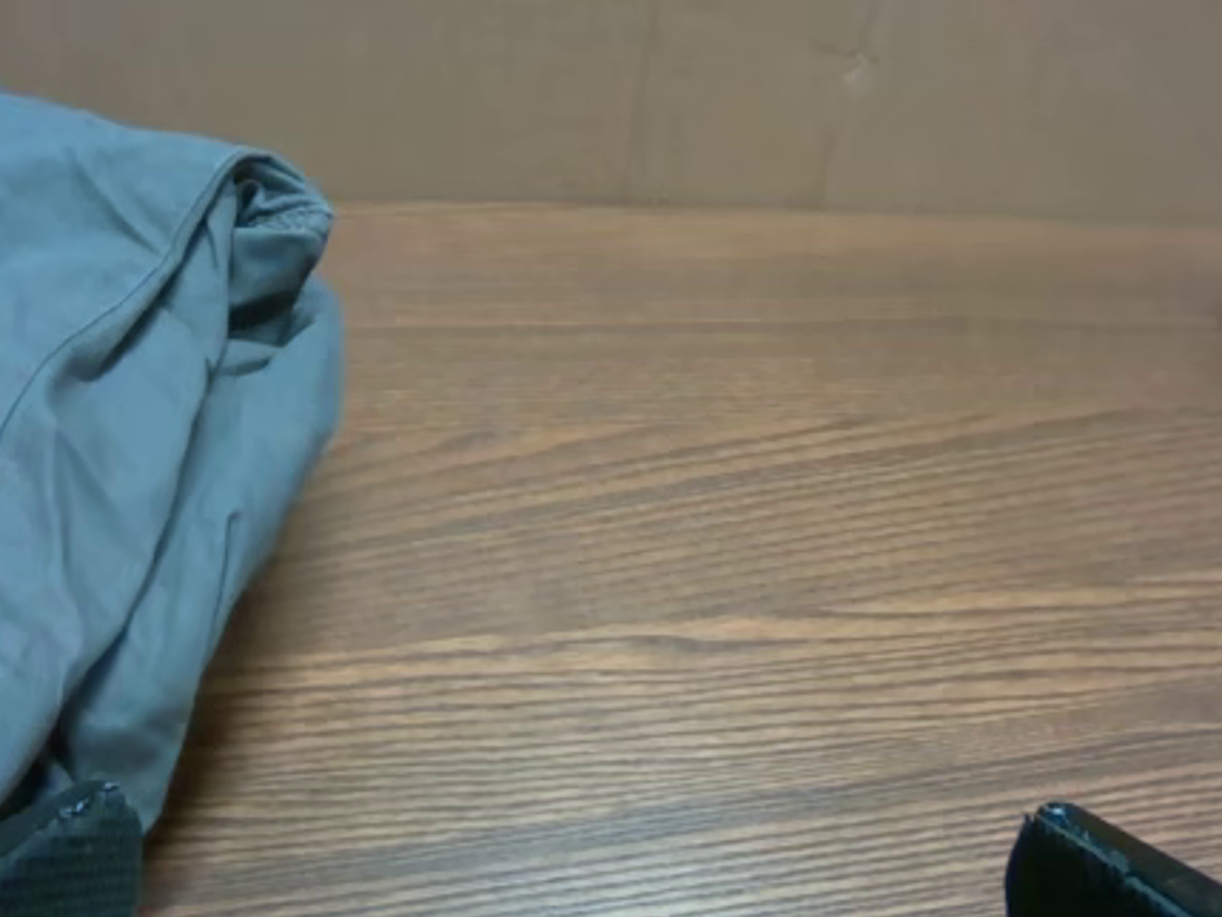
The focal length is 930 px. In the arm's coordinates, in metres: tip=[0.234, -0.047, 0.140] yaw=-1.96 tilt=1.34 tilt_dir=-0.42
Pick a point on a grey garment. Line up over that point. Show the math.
Grey garment: pixel (4, 320)
Spot straight below the gripper: below the image
Gap right in the image ≈ -0.127 m
Gap up in the image ≈ 0.134 m
Image right, in the arm's axes = (cos(yaw), sin(yaw)) = (cos(-1.96), sin(-1.96)) = (-0.379, -0.925)
Image up, in the arm's axes = (-sin(yaw), cos(yaw)) = (0.925, -0.379)
Move = gap right · image right + gap up · image up = -0.127 · (-0.379, -0.925) + 0.134 · (0.925, -0.379) = (0.172, 0.067) m
New position = tip + move = (0.234, -0.047) + (0.172, 0.067) = (0.406, 0.020) m
Length of the move = √(0.172² + 0.067²) = 0.185 m
Lined up already (within 0.02 m)? 0.185 ≥ 0.02, so no
